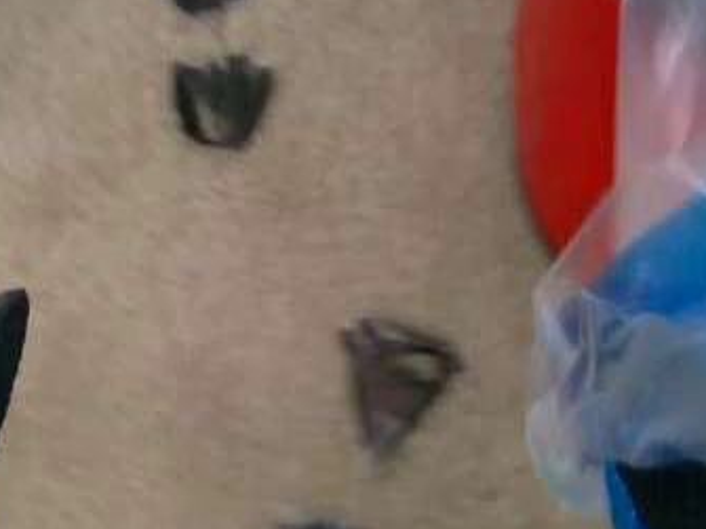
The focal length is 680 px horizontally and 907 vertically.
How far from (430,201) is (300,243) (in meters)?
0.072

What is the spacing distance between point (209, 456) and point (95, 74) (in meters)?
0.205

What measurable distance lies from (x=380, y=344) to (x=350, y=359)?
16 millimetres

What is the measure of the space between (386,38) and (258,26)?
79 millimetres

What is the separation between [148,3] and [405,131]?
0.595ft

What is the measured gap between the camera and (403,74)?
0.412 meters

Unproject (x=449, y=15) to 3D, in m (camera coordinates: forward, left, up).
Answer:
(0.424, -0.054, 0.109)

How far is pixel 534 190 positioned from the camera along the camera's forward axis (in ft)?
1.186

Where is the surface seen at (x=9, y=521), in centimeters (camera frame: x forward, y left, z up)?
(33.3, 18.1, -10.2)

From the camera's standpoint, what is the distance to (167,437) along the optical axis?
0.346 metres

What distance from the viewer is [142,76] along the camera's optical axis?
42.1 cm

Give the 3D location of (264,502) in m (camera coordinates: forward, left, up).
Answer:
(0.334, 0.044, -0.089)

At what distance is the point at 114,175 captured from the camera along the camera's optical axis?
399 millimetres

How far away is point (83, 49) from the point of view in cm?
43.0

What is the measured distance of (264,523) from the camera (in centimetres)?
33.1

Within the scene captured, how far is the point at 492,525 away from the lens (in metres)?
0.329

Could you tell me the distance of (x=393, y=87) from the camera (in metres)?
0.410

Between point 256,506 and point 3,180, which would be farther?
point 3,180

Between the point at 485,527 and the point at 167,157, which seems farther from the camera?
the point at 167,157

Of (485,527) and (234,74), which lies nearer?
(485,527)

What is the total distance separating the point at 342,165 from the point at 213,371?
11.4 cm
